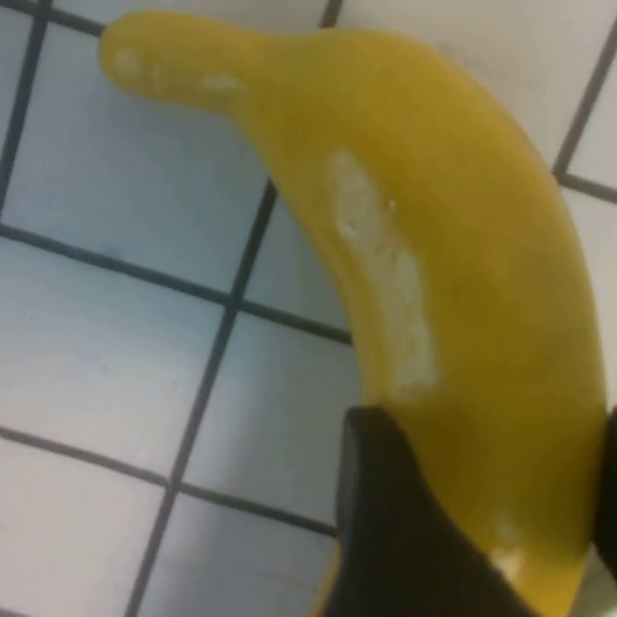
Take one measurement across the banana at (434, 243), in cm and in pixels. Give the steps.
Real size ≈ 3.3 cm
Opposite edges: (347, 311), (541, 161)
Size in pixels = √((541 - 347)² + (311 - 161)²) = 245 px
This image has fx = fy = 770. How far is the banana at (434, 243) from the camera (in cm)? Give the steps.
Distance = focal length × real size / size in pixels = 770 × 3.3 / 245 = 10.4 cm
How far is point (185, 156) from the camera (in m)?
0.140
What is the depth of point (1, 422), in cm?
15.2
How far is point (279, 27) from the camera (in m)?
0.137
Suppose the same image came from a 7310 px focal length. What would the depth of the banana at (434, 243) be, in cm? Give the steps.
Distance = focal length × real size / size in pixels = 7310 × 3.3 / 245 = 98.5 cm
